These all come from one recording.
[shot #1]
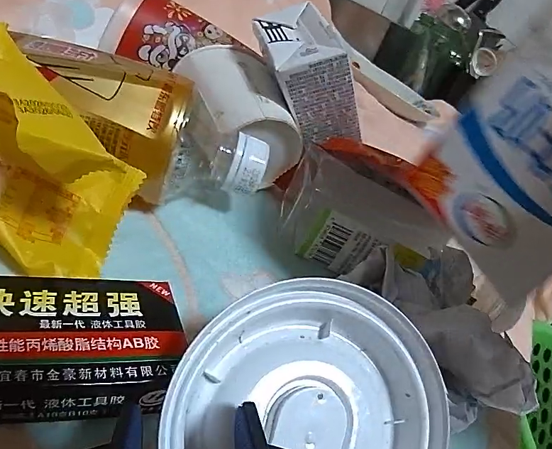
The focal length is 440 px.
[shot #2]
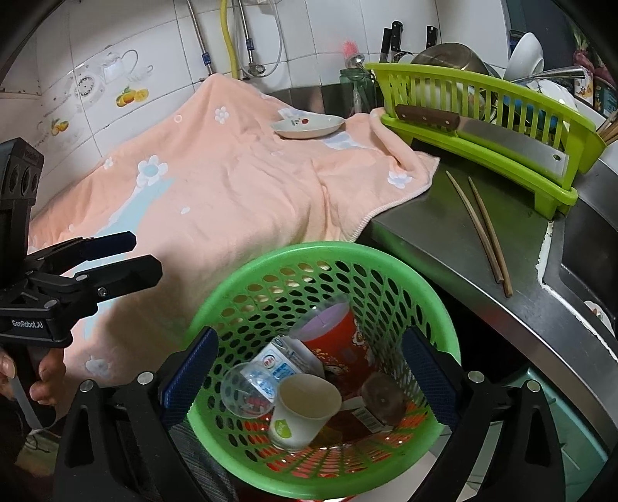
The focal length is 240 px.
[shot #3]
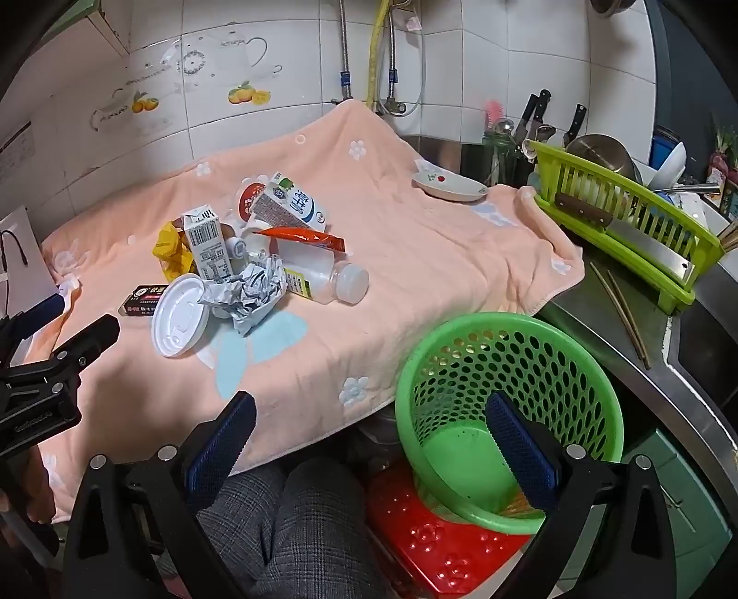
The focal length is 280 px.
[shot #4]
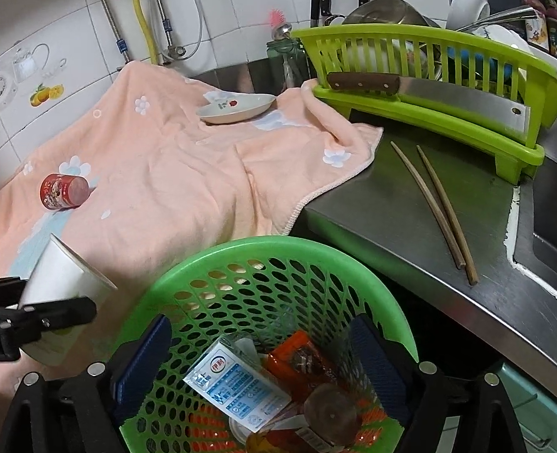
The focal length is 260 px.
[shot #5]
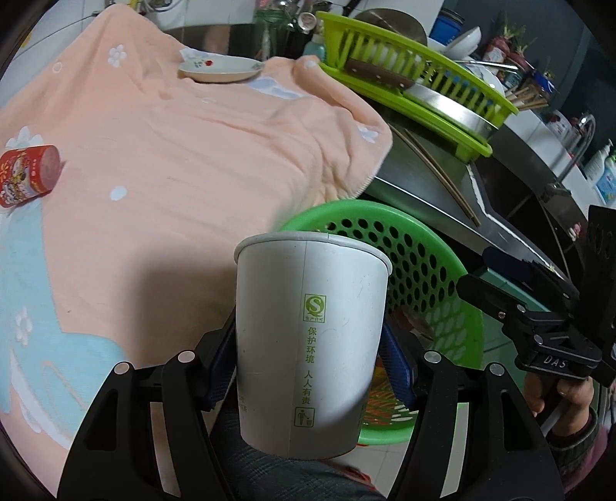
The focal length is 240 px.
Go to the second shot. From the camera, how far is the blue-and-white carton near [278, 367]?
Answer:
~26.8 centimeters.
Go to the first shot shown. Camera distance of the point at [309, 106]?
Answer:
~24.8 centimeters.
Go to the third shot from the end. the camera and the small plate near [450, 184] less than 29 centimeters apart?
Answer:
No.
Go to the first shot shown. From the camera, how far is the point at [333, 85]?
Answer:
~23.8 centimeters.
